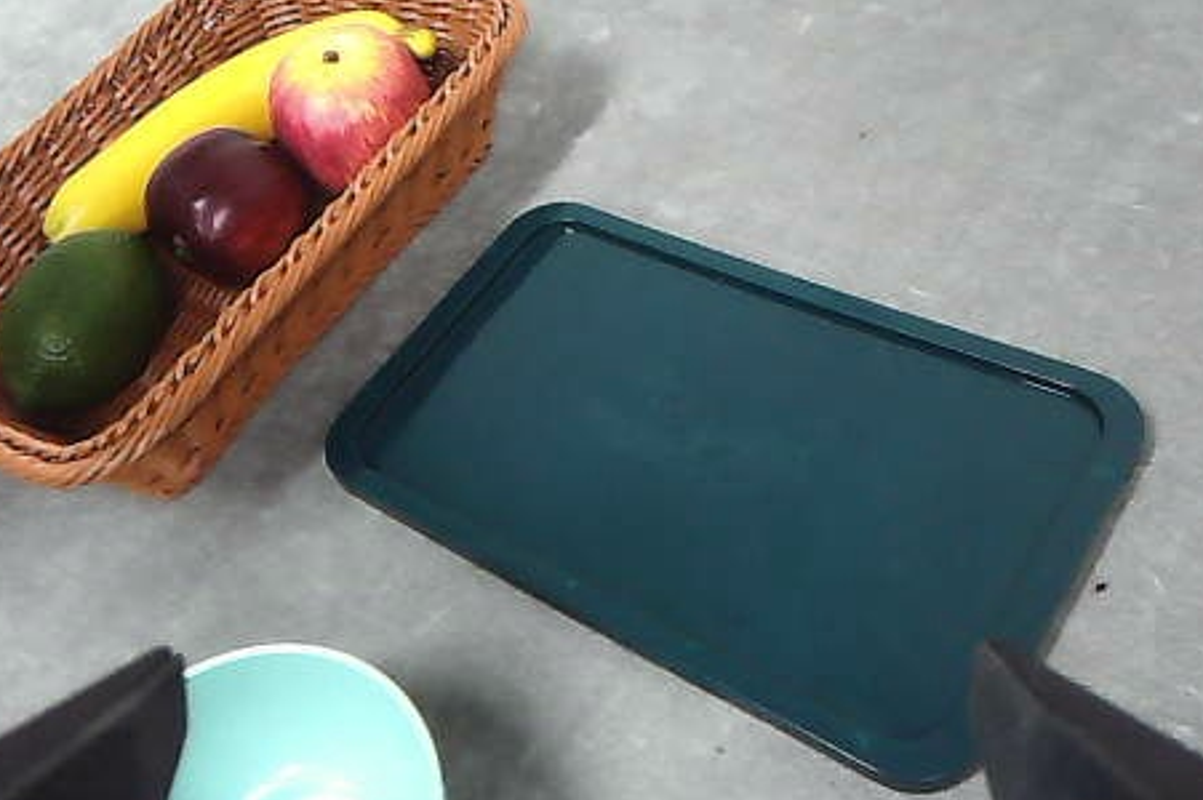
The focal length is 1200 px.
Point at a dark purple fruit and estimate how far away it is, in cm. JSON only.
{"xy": [233, 201], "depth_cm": 49.0}
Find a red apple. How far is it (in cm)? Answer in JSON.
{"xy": [345, 100], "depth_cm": 49.9}
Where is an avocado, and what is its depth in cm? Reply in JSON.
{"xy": [76, 318], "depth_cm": 47.5}
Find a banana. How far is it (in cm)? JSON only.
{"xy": [198, 118], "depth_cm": 54.5}
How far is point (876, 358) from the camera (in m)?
0.442
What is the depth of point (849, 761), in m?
0.353
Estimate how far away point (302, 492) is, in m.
0.466
